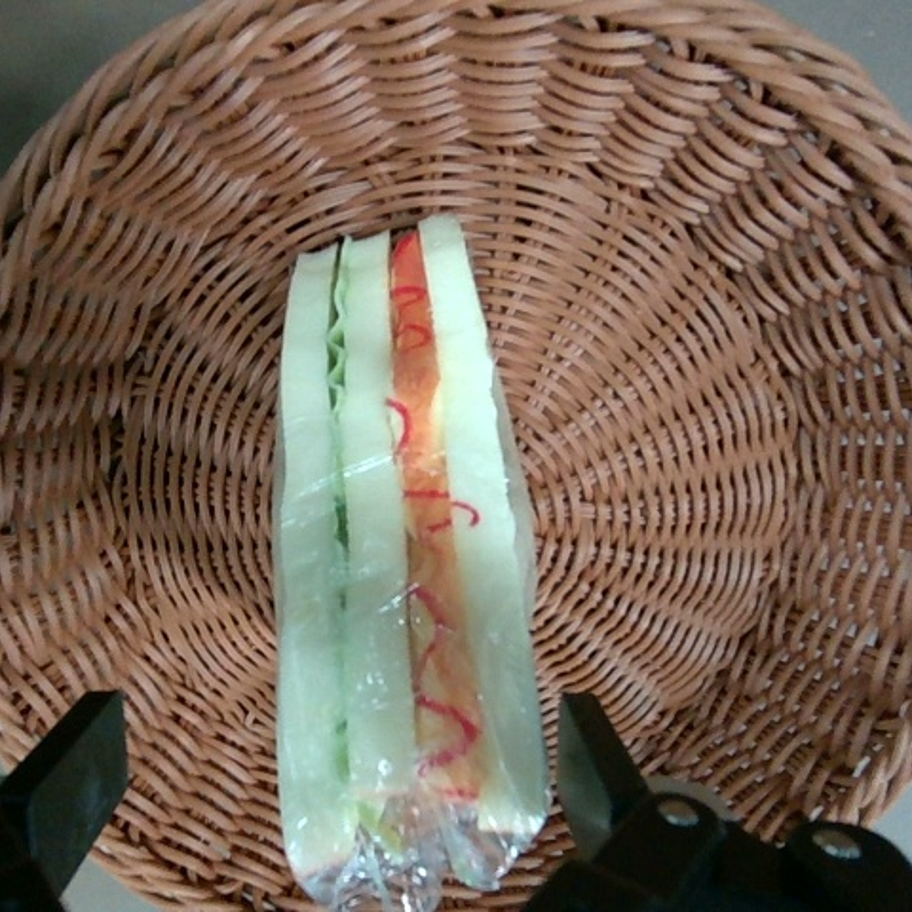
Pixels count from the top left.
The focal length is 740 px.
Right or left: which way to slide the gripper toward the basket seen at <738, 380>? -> right
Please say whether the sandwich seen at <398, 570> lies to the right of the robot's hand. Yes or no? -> yes
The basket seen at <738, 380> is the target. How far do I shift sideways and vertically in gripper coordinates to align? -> 11.4 centimeters right; 6.7 centimeters up
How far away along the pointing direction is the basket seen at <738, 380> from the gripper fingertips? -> 7.0 centimeters
